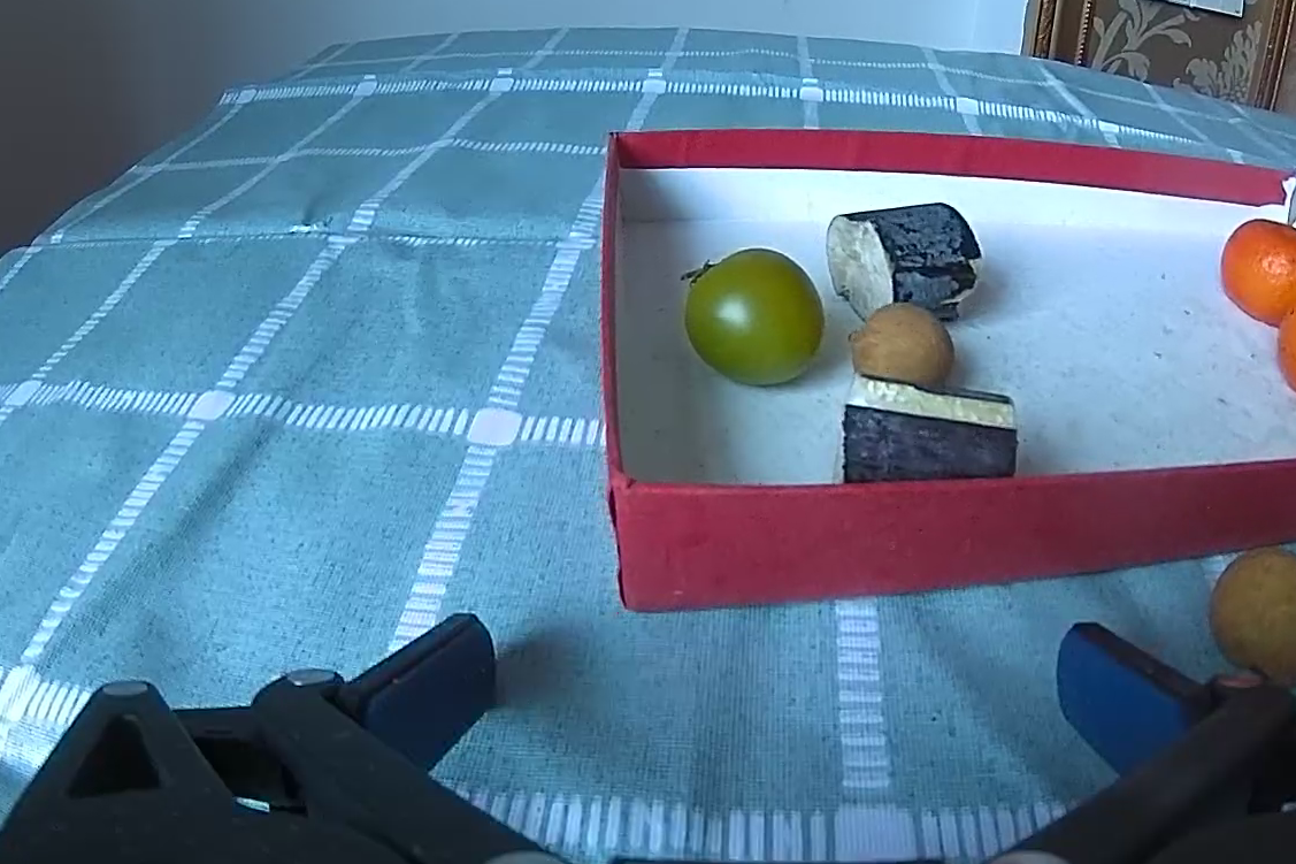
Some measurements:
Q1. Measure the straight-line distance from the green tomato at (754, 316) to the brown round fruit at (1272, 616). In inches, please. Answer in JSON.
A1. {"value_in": 5}

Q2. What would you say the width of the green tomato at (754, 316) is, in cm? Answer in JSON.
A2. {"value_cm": 3}

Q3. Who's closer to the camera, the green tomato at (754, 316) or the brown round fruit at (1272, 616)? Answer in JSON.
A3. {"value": "brown round fruit"}

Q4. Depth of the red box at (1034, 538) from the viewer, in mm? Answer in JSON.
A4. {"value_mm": 162}

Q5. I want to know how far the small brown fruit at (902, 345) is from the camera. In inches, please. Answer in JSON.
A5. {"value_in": 8}

